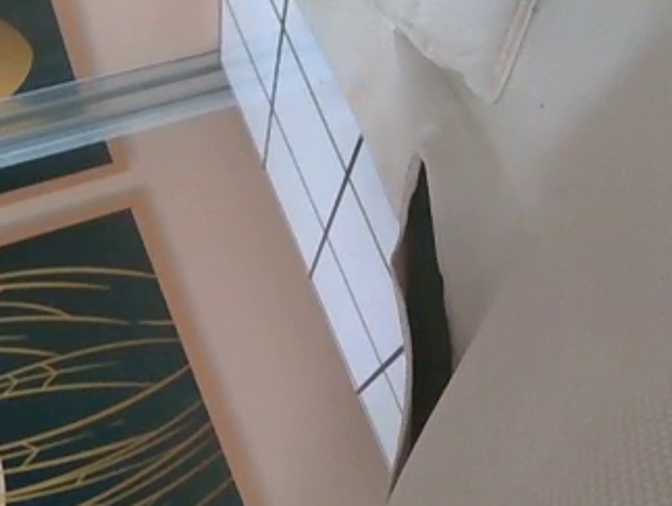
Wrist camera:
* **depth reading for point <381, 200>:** 17.2 inches
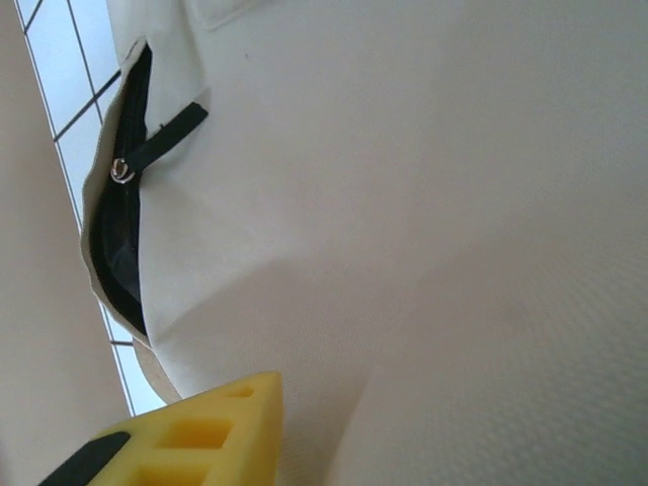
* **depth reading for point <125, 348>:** 14.5 inches
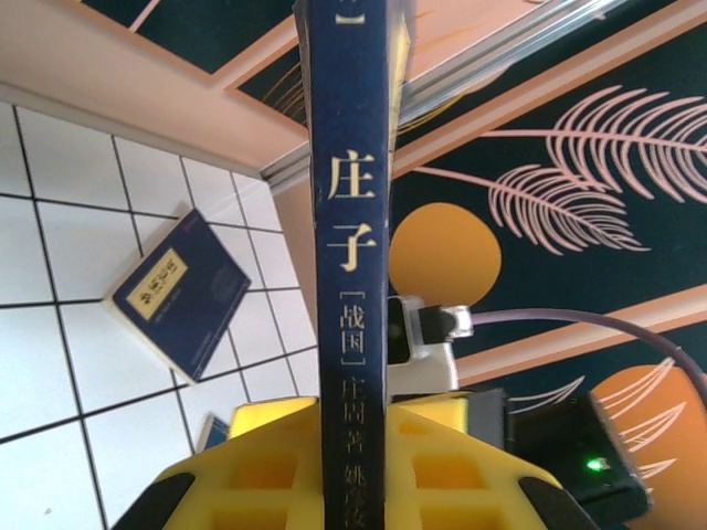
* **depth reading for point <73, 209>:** 16.7 inches
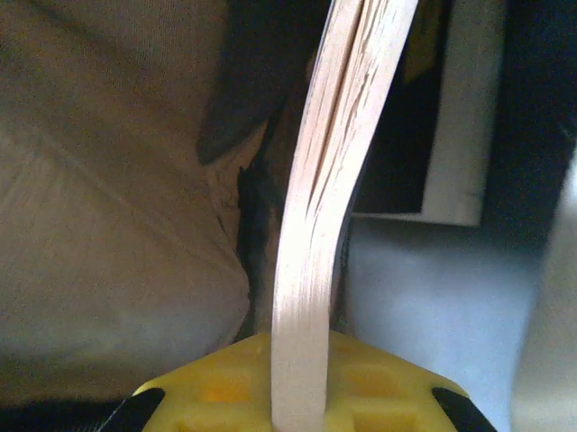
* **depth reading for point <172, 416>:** 2.2 inches
